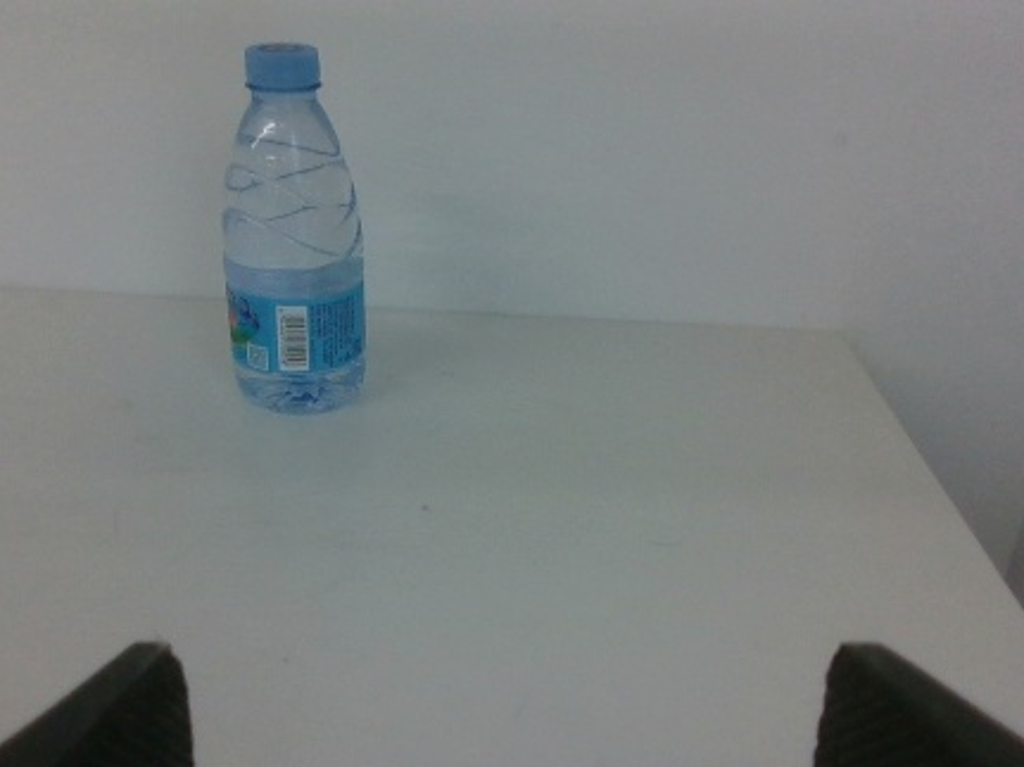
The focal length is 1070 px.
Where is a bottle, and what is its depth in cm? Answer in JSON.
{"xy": [293, 236], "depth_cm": 48.4}
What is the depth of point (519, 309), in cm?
65.8
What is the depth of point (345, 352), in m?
0.525
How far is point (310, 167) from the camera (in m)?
0.478
